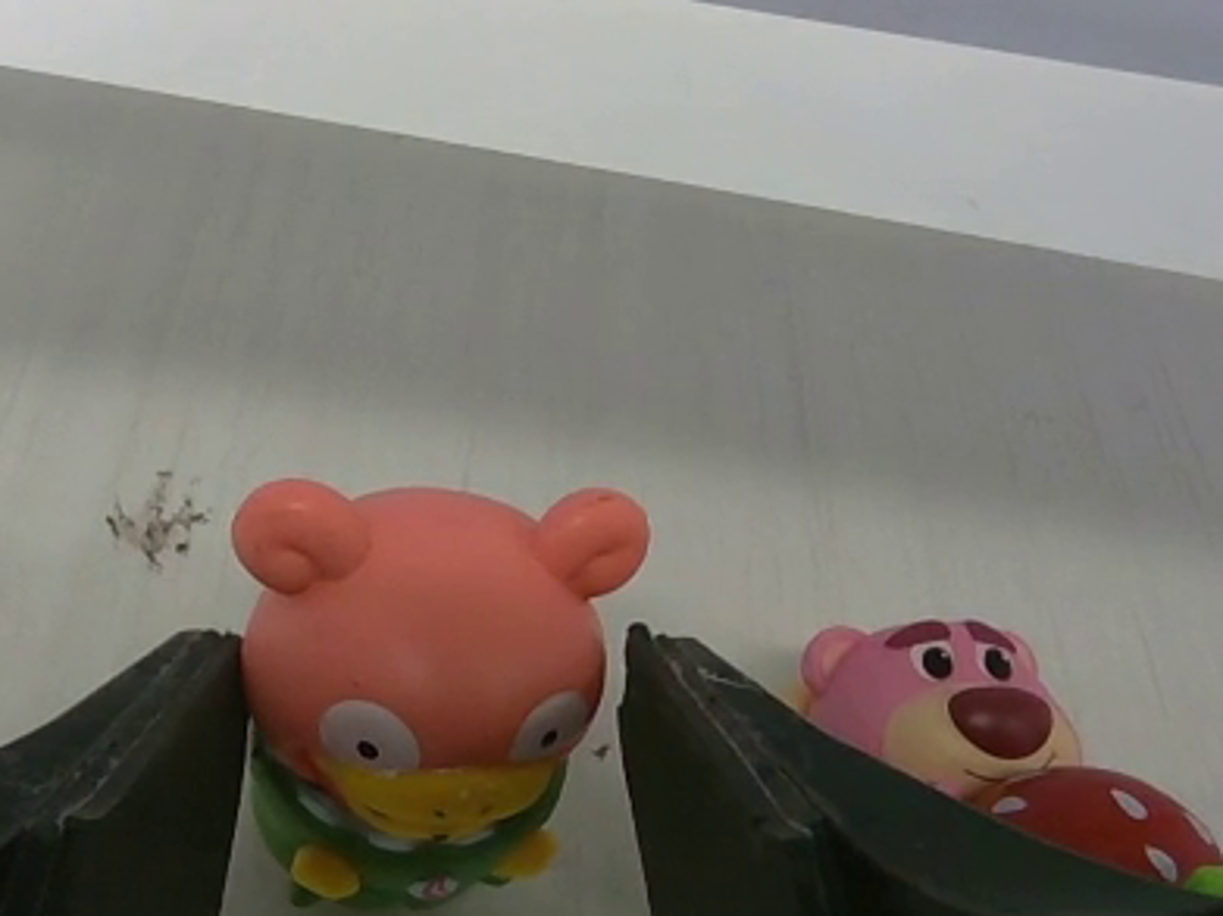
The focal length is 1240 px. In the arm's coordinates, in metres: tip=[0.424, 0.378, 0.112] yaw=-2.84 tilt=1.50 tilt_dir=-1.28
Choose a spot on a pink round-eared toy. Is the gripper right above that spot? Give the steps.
Pink round-eared toy: at (423, 692)
Going straight down, the gripper lands at: (416, 607)
Error right in the picture ~ -0.001 m
Error up in the picture ~ -0.019 m
Picture right, in the arm's axes = (cos(yaw), sin(yaw)) = (cos(-2.84), sin(-2.84)) = (-0.955, -0.297)
Picture up, in the arm's axes = (-sin(yaw), cos(yaw)) = (0.297, -0.955)
Move = error right * picture right + error up * picture up = -0.001 * (-0.955, -0.297) + (-0.019) * (0.297, -0.955) = (-0.005, 0.018) m
Target = tip + move = (0.424, 0.378) + (-0.005, 0.018) = (0.419, 0.396) m
Length of the move = sqrt((-0.005)**2 + 0.018**2) = 0.019 m
Lined up (within 0.02 m)? 0.019 < 0.02, so yes
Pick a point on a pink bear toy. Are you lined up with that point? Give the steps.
Pink bear toy: at (949, 704)
Going straight down, the gripper lands at: (416, 607)
Error right in the picture ~ 0.069 m
Error up in the picture ~ -0.007 m
Picture right, in the arm's axes = (cos(yaw), sin(yaw)) = (cos(-2.84), sin(-2.84)) = (-0.955, -0.297)
Picture up, in the arm's axes = (-sin(yaw), cos(yaw)) = (0.297, -0.955)
Move = error right * picture right + error up * picture up = 0.069 * (-0.955, -0.297) + (-0.007) * (0.297, -0.955) = (-0.068, -0.014) m
Target = tip + move = (0.424, 0.378) + (-0.068, -0.014) = (0.356, 0.364) m
Length of the move = sqrt((-0.068)**2 + (-0.014)**2) = 0.069 m
Lined up (within 0.02 m)? 0.069 >= 0.02, so no
